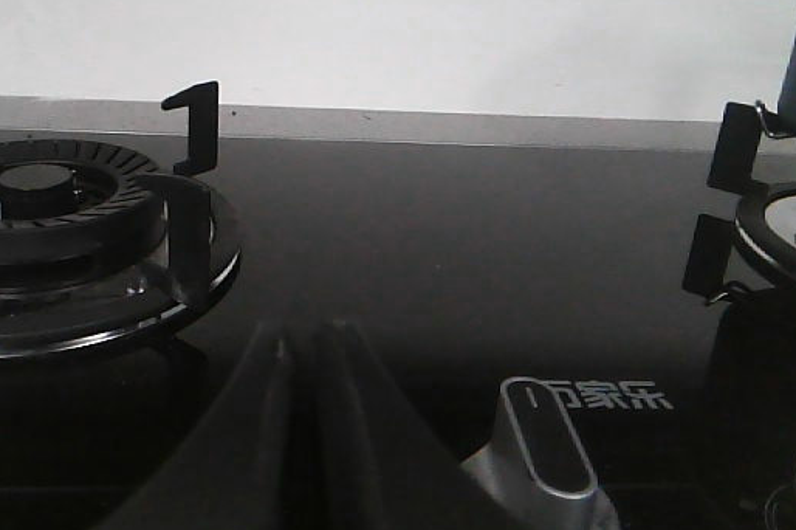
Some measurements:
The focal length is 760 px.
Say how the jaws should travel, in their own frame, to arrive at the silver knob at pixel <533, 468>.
Roughly 0.052 m right, 0.056 m down and 0.042 m forward.
